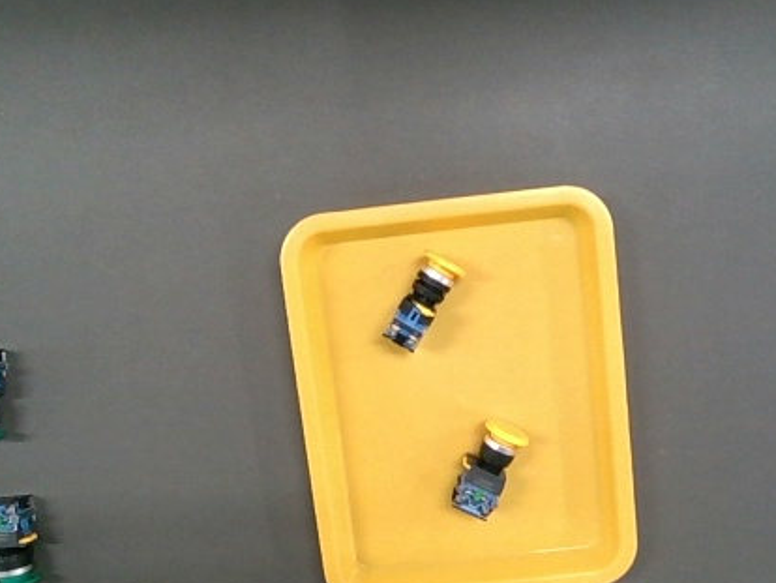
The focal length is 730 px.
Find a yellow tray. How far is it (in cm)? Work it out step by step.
Location: (523, 340)
Endpoints: (302, 414), (625, 382)
Size in pixels = sqrt((625 - 302)^2 + (414 - 382)^2) = 325 px
Physical size ≈ 26.4 cm
Depth = focal length * physical size / size in pixels = 730 * 26.4 / 325 = 59.3 cm
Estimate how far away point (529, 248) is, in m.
0.599
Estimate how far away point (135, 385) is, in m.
0.630
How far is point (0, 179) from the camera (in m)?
0.610
